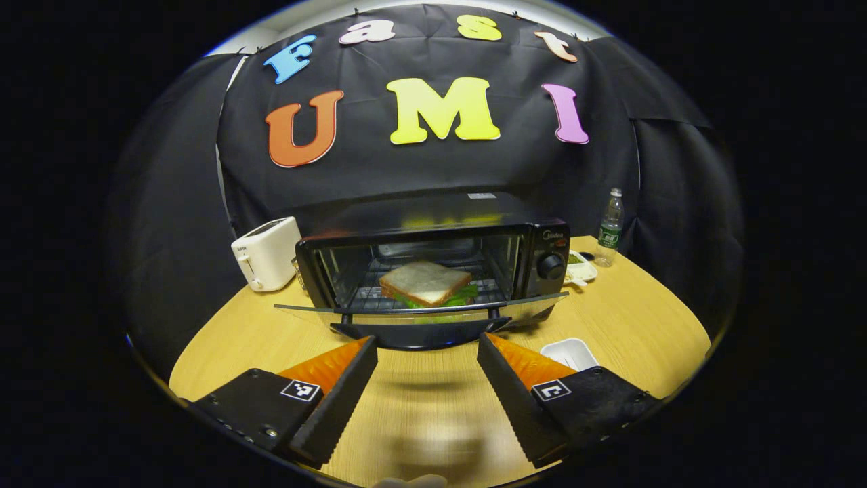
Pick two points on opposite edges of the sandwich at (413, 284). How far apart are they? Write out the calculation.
Real span ≈ 13.0 cm
Endpoints: (381, 286), (469, 281)
Span in the image = sqrt((469 - 381)^2 + (286 - 281)^2) = 88 px
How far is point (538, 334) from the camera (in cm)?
26.8
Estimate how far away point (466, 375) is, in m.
0.228
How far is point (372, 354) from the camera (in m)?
0.129
